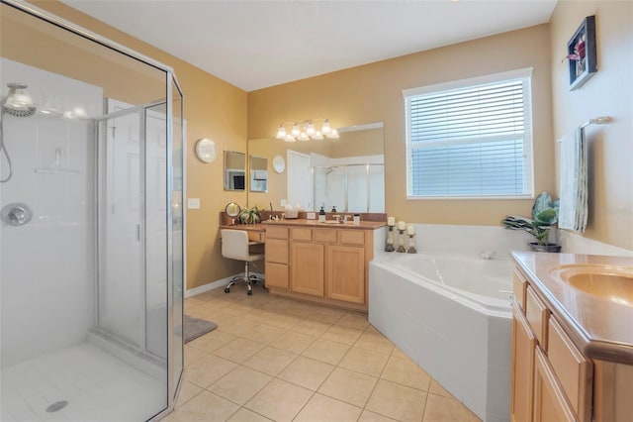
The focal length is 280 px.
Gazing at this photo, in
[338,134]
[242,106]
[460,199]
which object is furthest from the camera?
[242,106]

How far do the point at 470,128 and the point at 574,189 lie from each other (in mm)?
1330

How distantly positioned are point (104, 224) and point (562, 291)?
278cm

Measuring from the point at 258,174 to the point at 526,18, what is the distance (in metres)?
3.37

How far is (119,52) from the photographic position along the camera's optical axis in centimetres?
149

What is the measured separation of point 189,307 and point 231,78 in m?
2.90

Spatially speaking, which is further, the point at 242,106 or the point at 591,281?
the point at 242,106

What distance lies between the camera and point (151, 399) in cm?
158

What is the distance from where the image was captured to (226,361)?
2.02 metres

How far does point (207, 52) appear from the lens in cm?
310

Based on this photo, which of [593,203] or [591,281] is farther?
[593,203]

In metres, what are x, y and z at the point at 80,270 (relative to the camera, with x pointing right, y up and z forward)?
(-1.80, -0.46, 2.15)

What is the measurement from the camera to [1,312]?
5.73ft

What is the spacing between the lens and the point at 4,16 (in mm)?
1549

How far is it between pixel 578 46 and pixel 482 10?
86cm

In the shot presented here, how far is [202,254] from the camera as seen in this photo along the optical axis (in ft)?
11.5

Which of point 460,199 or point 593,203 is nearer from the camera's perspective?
point 593,203

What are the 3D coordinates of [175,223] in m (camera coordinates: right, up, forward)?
(-0.87, -0.08, 1.73)

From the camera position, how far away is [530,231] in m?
2.52

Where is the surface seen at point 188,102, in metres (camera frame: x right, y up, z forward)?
(-1.51, 1.28, 3.31)

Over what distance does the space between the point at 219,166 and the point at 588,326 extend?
12.3 feet

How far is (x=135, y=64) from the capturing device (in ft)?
6.43

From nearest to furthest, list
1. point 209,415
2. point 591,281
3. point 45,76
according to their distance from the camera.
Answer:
point 591,281 → point 209,415 → point 45,76
